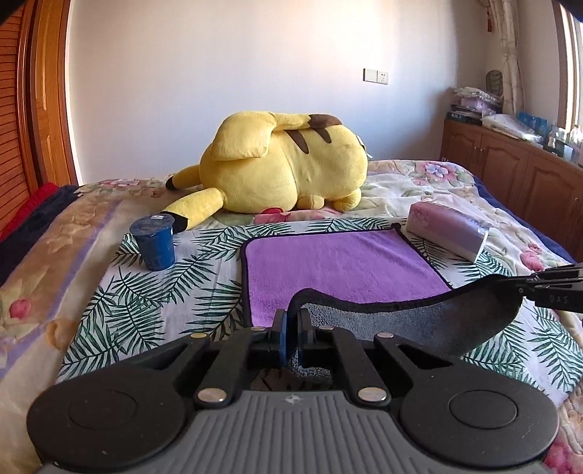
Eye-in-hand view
The camera's distance to the blue cup at (155, 241) comes out to 0.327 m.
The camera's distance to the purple tissue pack at (448, 233) comes out to 0.414 m.
The camera's distance to the grey underside at (419, 320) comes out to 0.195 m.
The camera's distance to the big yellow plush toy at (284, 167) comes out to 0.533 m.
